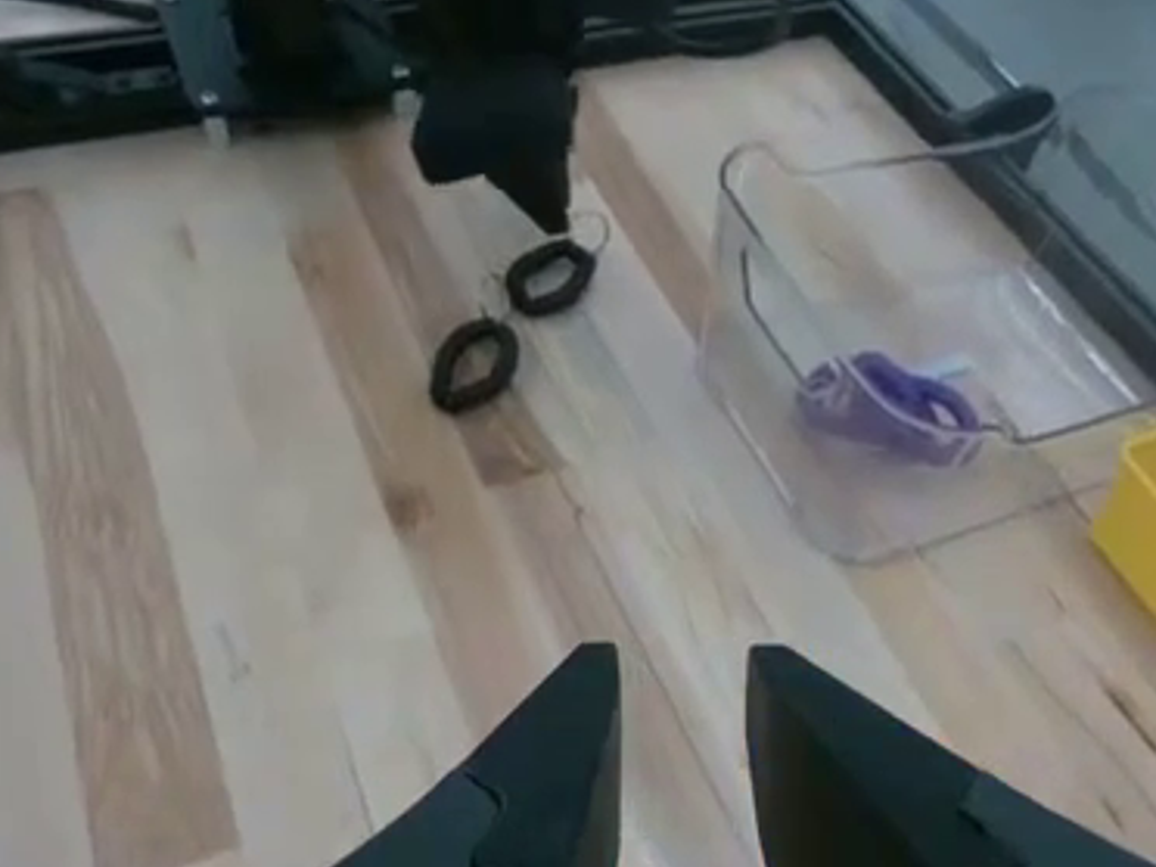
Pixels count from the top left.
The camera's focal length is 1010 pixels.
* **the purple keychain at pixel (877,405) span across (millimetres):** 39
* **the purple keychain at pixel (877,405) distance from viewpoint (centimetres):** 46.7
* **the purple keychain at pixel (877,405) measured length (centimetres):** 8.5
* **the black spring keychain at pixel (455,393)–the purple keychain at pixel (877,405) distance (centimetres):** 19.5
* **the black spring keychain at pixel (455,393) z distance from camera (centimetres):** 46.3
